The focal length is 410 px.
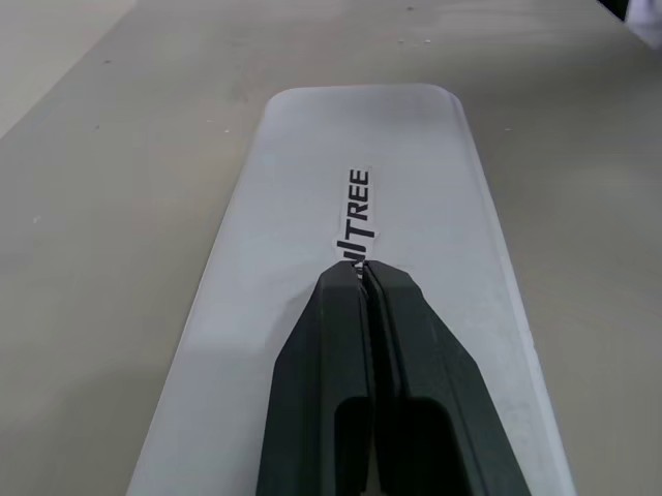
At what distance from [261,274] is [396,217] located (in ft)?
0.135

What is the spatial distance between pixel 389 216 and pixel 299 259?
29mm

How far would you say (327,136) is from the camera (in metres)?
0.144

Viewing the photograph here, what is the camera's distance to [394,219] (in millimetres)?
116

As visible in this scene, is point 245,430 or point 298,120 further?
point 298,120

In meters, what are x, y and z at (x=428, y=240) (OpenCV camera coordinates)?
(0.026, -0.003, 0.109)

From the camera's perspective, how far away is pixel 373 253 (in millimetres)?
108

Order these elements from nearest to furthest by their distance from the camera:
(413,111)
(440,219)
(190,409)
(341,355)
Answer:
1. (341,355)
2. (190,409)
3. (440,219)
4. (413,111)

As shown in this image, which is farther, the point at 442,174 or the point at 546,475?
the point at 442,174

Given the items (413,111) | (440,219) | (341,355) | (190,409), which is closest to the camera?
(341,355)

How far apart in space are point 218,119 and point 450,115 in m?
0.122

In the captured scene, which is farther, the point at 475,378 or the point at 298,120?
the point at 298,120

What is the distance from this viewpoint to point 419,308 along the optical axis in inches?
2.84

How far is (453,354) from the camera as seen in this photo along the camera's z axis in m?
0.066

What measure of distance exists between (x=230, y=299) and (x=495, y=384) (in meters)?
0.065

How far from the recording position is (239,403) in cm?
8.5

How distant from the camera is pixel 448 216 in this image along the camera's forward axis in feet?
0.376

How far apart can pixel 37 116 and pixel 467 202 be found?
0.255 metres

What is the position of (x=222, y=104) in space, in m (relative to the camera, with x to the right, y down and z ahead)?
(-0.060, -0.081, 0.225)

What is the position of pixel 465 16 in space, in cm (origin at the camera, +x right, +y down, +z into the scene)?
(9.5, -16.6, 28.6)

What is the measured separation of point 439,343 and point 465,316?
0.097 ft

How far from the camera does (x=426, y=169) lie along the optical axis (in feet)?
0.422

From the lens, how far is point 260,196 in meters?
0.131
